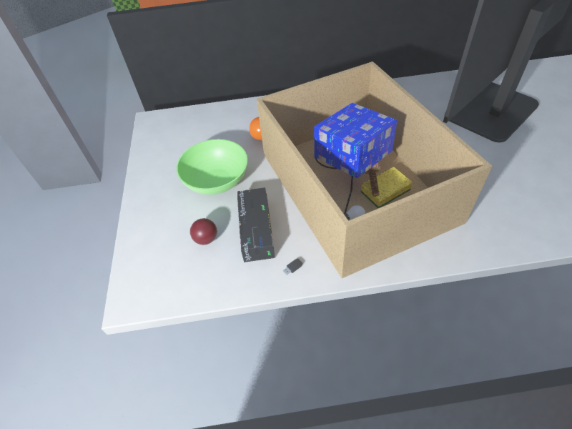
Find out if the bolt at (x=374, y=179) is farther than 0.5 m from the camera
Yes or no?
Yes.
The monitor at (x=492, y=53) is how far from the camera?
Approximately 0.838 m.
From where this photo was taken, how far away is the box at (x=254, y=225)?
Approximately 0.837 m.
